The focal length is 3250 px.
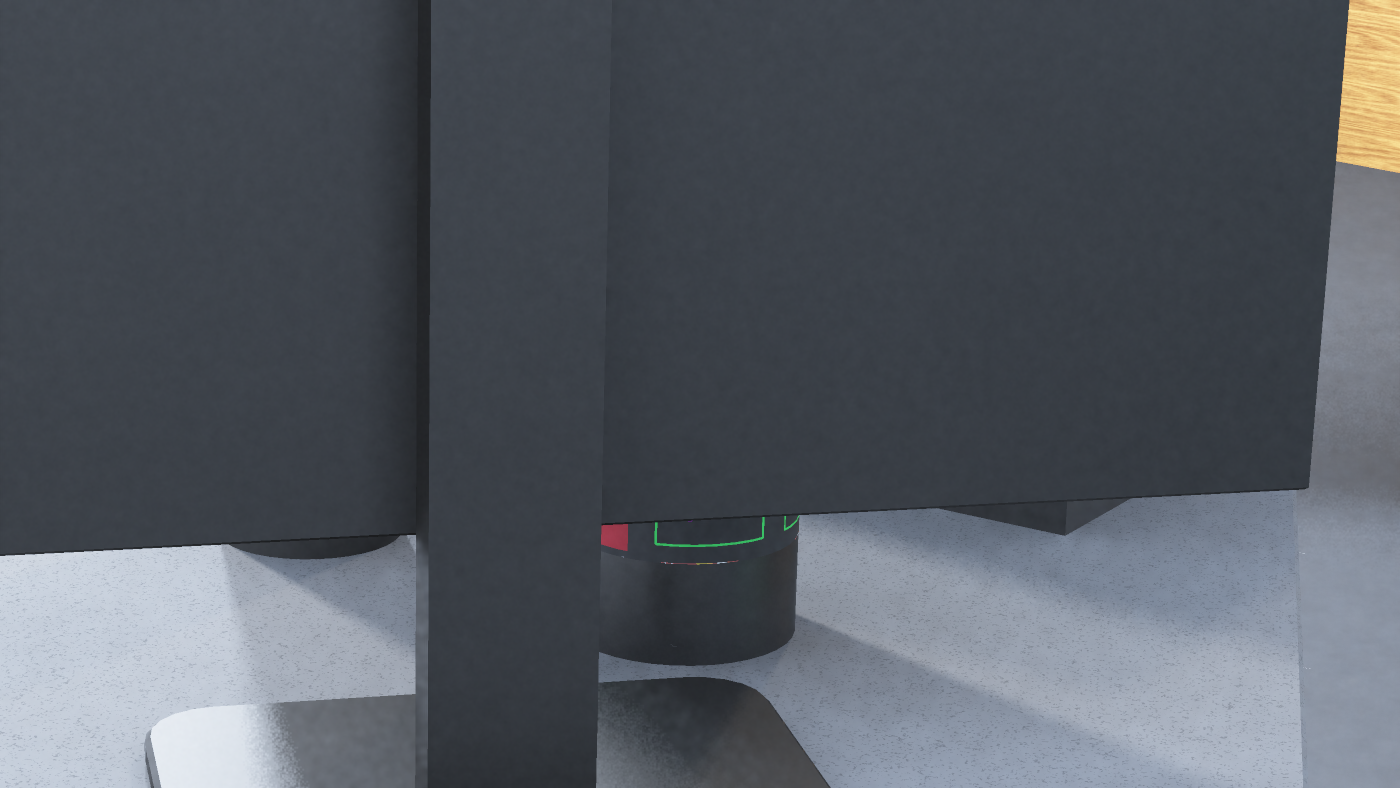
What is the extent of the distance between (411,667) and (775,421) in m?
0.215

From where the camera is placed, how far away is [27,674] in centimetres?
118.4

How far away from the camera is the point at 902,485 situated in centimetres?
107.6

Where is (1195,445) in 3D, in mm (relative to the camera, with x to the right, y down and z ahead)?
(167, 17, 1097)

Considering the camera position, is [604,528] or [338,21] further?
[604,528]

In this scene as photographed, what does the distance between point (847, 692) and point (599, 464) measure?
20.9 cm

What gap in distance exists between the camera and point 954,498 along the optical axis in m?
1.082

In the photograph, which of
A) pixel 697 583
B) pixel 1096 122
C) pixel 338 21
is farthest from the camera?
pixel 697 583

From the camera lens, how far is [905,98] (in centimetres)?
103.8

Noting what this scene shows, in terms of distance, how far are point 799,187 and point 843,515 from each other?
371 mm

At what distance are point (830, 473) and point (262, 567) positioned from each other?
0.324 m

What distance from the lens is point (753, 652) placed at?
121.9 cm

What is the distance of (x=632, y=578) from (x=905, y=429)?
173mm

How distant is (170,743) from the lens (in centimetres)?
109.9

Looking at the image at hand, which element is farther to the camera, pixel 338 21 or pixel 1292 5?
pixel 1292 5

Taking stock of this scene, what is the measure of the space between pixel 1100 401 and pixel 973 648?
0.596 feet

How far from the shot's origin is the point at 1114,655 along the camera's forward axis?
1.234 metres

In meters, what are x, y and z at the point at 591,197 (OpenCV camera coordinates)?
(-0.033, -0.060, 0.995)

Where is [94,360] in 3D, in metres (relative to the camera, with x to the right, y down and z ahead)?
(-0.186, -0.010, 0.999)

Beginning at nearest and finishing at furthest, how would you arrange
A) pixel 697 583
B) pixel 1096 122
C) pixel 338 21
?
pixel 338 21 → pixel 1096 122 → pixel 697 583

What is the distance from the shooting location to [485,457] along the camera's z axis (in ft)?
3.314

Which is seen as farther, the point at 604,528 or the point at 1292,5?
the point at 604,528

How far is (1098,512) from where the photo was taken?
4.578 feet
